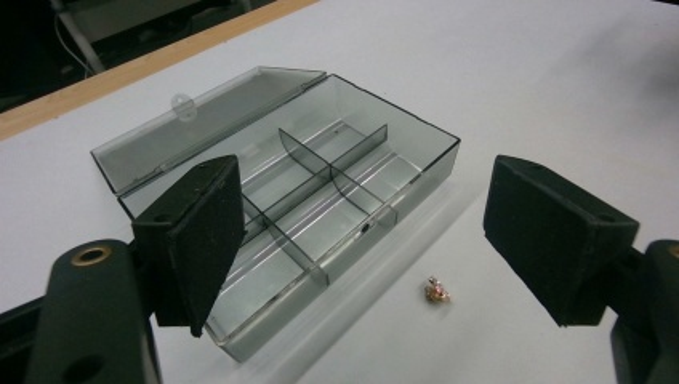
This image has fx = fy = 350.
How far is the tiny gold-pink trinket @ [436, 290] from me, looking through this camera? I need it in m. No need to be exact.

0.20

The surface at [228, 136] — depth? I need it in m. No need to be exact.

0.25

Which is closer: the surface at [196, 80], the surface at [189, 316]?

surface at [189, 316]

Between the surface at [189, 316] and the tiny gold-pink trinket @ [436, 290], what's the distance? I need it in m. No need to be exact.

0.16

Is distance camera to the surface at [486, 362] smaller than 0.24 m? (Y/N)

Y

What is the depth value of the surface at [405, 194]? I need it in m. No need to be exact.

0.21

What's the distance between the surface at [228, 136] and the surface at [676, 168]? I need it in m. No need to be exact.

0.33

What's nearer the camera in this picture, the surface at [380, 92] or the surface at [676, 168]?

surface at [676, 168]

